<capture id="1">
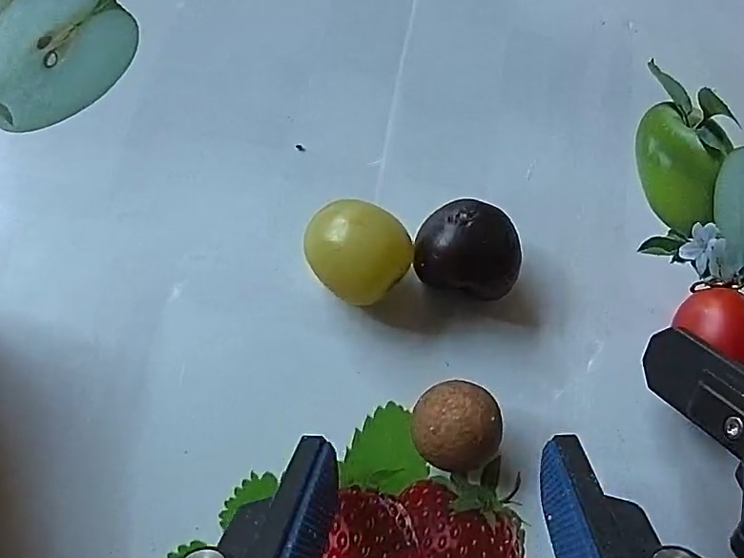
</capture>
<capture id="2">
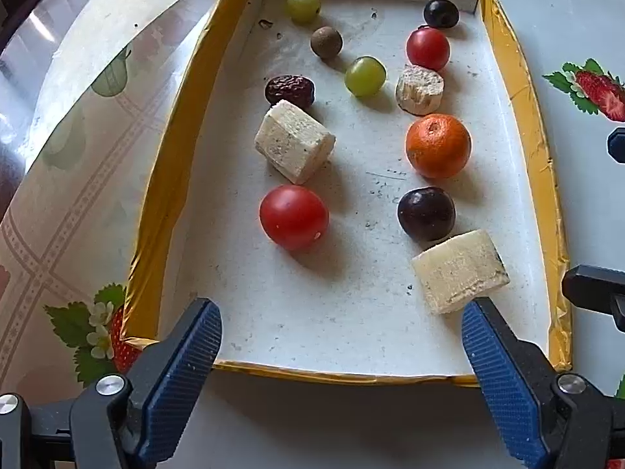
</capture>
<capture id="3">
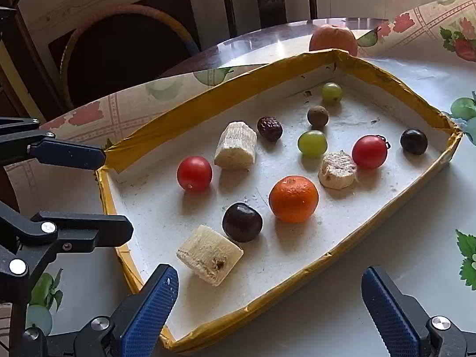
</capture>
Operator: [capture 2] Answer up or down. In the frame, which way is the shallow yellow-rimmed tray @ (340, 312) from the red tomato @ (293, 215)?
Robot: Down
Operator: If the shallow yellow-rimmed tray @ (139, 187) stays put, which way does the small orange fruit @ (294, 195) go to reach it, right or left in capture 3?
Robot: Left
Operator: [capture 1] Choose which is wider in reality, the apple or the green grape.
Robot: The apple
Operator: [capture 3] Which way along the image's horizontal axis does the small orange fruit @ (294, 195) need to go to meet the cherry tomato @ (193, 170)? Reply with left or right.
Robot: Left
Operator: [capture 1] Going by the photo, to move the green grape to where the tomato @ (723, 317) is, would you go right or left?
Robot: Right
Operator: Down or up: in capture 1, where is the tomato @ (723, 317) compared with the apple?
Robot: Down
